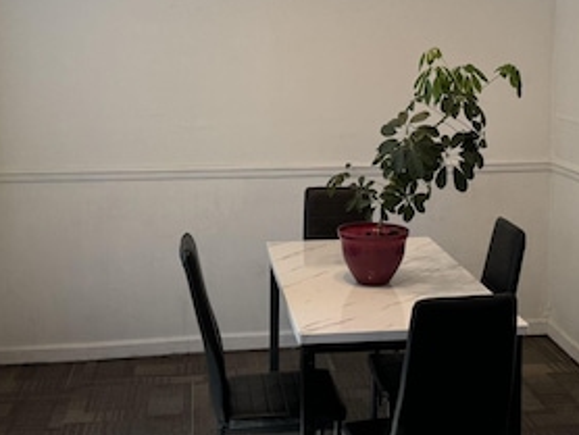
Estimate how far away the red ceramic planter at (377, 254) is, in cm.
285.7
